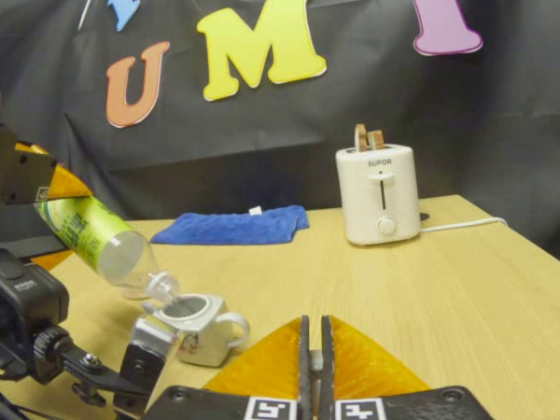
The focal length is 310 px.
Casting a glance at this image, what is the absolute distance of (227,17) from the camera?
2.369ft

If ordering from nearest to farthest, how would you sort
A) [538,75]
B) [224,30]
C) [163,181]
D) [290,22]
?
[538,75] → [290,22] → [224,30] → [163,181]

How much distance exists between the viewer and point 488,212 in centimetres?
61.5

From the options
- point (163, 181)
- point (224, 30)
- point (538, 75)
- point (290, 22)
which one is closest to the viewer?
point (538, 75)

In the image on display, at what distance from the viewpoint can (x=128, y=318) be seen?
33.5 centimetres

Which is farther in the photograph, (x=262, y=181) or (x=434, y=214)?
(x=262, y=181)

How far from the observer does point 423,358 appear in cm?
20.0

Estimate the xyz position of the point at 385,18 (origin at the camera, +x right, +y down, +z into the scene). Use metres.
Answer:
(0.230, -0.506, 0.550)

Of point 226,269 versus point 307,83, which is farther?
point 307,83

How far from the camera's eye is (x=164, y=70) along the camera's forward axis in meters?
0.85

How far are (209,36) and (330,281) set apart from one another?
0.83 meters

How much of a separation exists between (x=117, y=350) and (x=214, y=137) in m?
0.68

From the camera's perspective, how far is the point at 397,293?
31.9 cm

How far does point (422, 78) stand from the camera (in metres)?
0.57

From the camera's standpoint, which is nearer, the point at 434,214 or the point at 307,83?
the point at 434,214

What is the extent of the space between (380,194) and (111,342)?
1.431ft

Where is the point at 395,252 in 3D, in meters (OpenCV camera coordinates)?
(0.174, 0.073, 0.437)

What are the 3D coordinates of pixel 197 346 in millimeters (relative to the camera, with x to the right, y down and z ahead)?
(-69, 123, 218)

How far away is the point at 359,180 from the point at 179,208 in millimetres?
649

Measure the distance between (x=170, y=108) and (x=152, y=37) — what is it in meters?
0.35

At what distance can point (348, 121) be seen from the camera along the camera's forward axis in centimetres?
67.4

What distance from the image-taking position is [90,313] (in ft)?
1.15

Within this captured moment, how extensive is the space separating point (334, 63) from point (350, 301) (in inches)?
23.75
